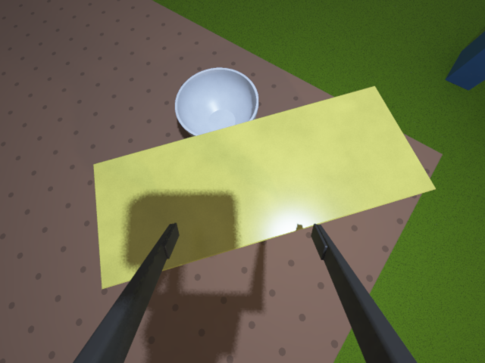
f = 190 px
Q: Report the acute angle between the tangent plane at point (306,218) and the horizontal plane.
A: about 0°
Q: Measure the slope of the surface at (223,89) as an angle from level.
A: about 51°
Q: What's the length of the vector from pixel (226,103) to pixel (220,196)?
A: about 18.4 cm
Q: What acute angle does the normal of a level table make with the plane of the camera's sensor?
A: about 74°
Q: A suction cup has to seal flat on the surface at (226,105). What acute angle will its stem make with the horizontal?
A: about 60°
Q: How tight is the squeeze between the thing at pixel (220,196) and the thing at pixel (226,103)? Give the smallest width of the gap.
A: about 2.0 cm
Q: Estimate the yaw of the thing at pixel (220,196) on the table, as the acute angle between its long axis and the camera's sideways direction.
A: about 16°
